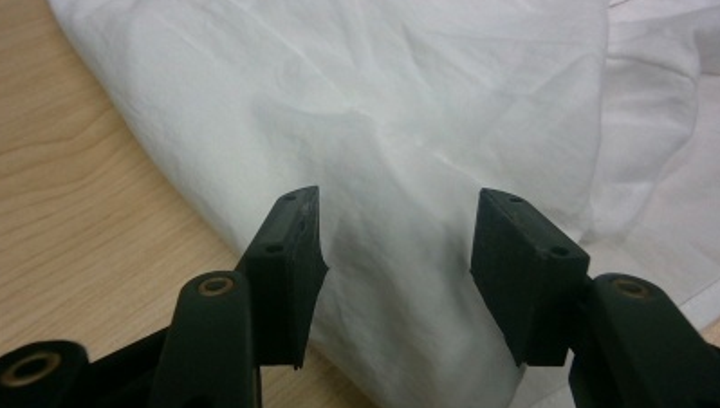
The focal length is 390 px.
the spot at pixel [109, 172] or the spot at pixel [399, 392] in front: The spot at pixel [399, 392]
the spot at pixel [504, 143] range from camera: 6.1 inches
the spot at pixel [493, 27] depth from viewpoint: 7.5 inches
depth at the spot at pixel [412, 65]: 7.1 inches
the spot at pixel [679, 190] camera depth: 6.0 inches
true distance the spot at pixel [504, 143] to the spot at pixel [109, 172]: 6.3 inches
